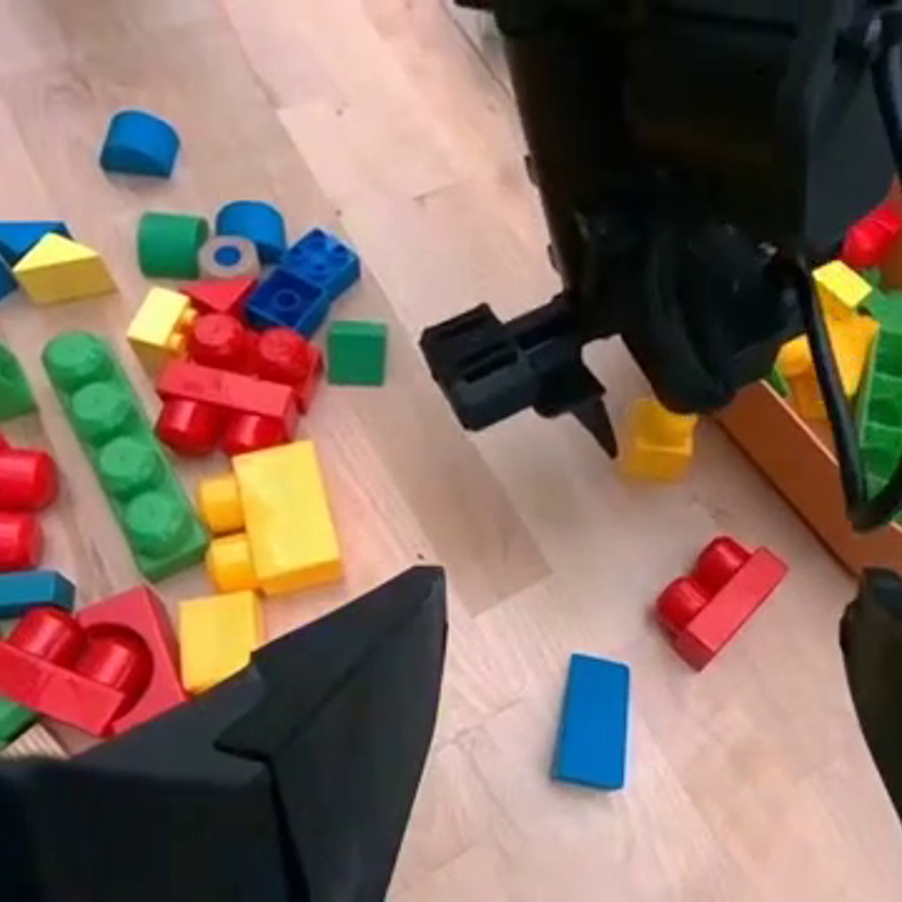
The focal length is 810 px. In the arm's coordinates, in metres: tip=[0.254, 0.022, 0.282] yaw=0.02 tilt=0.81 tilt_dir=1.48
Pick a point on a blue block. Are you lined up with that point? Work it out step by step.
Blue block: pixel (590, 747)
Going straight down, the gripper lands at: (524, 766)
Gap right in the picture: about 0.028 m
Gap up in the picture: about 0.006 m
Picture right, in the arm's axes = (cos(yaw), sin(yaw)) = (cos(0.02), sin(0.02)) = (1.000, 0.020)
Picture up, in the arm's axes = (-sin(yaw), cos(yaw)) = (-0.020, 1.000)
Move = gap right * picture right + gap up * picture up = 0.028 * (1.000, 0.020) + 0.006 * (-0.020, 1.000) = (0.028, 0.007) m
Target = tip + move = (0.254, 0.022) + (0.028, 0.007) = (0.282, 0.029) m
Length of the move = sqrt(0.028^2 + 0.007^2) = 0.029 m
Lined up (within 0.02 m)? 0.029 >= 0.02, so no
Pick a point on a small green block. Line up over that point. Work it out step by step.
Small green block: pixel (357, 339)
Going straight down, the gripper lands at: (524, 766)
Gap right in the picture: about -0.097 m
Gap up in the picture: about 0.213 m
Picture right, in the arm's axes = (cos(yaw), sin(yaw)) = (cos(0.02), sin(0.02)) = (1.000, 0.020)
Picture up, in the arm's axes = (-sin(yaw), cos(yaw)) = (-0.020, 1.000)
Move = gap right * picture right + gap up * picture up = -0.097 * (1.000, 0.020) + 0.213 * (-0.020, 1.000) = (-0.101, 0.211) m
Target = tip + move = (0.254, 0.022) + (-0.101, 0.211) = (0.153, 0.233) m
Length of the move = sqrt((-0.101)^2 + 0.211^2) = 0.234 m
Lined up already (within 0.02 m)? 0.234 >= 0.02, so no
